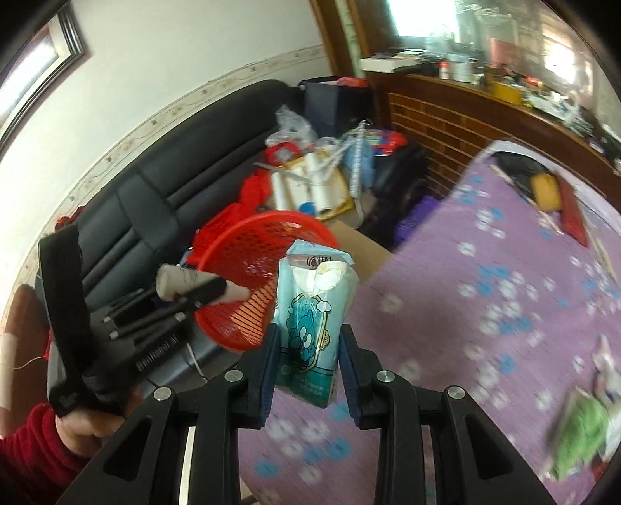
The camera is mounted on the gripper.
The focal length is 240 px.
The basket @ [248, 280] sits 40.9 centimetres from the camera.
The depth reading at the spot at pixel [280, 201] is 79.9 centimetres.
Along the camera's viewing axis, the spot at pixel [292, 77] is 107.0 centimetres out.
